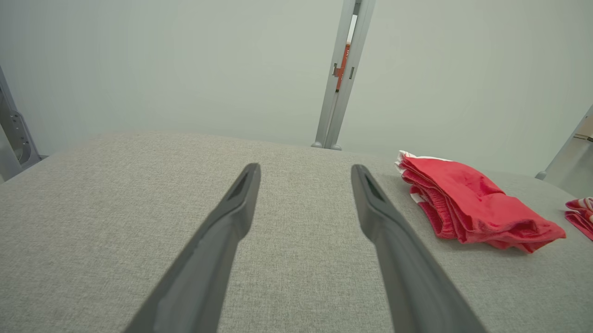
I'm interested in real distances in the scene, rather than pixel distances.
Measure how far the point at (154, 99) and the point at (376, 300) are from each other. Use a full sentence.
The straight-line distance between the point at (154, 99) and the point at (376, 300) is 79.1 cm.
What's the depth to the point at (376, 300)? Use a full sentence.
By my estimate, the point at (376, 300) is 20.0 cm from the camera.
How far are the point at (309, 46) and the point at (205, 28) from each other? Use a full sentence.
Measured point to point, the point at (309, 46) and the point at (205, 28) are 29.4 cm apart.
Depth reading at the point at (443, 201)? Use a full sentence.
The z-distance from the camera to the point at (443, 201) is 27.7 cm.
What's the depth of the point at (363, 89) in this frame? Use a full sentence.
Relative to the camera, the point at (363, 89) sits at a depth of 71.2 cm.
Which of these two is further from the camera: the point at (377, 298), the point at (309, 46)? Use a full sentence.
From the camera's viewpoint, the farther of the point at (377, 298) and the point at (309, 46) is the point at (309, 46).
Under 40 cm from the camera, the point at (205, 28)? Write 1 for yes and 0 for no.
0
